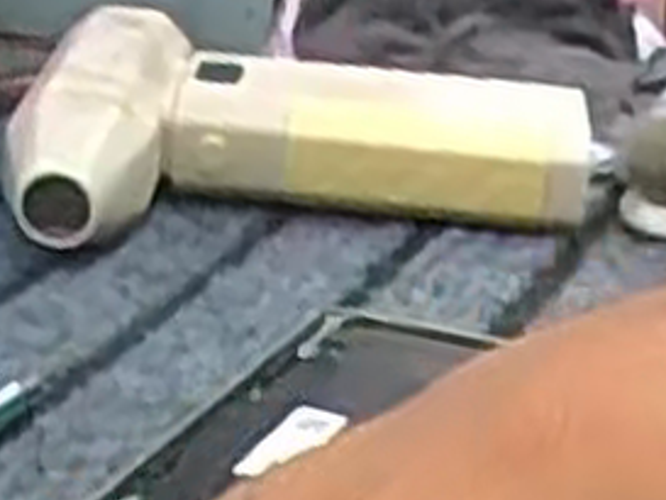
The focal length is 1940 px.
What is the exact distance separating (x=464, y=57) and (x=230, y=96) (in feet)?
0.390

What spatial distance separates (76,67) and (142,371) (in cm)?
10.4

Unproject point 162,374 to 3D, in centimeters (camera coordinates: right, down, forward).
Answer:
(-3.5, 2.6, 40.1)

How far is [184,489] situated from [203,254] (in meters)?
0.132

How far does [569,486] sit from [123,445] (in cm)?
23.3

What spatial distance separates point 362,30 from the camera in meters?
0.571

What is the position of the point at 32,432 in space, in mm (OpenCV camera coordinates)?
(-58, 35, 372)

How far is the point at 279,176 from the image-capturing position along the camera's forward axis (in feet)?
1.570

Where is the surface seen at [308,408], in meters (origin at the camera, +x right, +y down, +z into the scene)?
(-0.004, 0.029, 0.352)

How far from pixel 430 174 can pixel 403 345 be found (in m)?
0.092

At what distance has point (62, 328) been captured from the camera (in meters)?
0.422

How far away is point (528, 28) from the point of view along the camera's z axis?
60.5 cm

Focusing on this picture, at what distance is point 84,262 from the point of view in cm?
44.8

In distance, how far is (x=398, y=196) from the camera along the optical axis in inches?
18.88

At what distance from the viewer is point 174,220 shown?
0.479 meters

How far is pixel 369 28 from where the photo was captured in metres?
0.573

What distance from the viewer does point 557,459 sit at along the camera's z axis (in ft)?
0.483
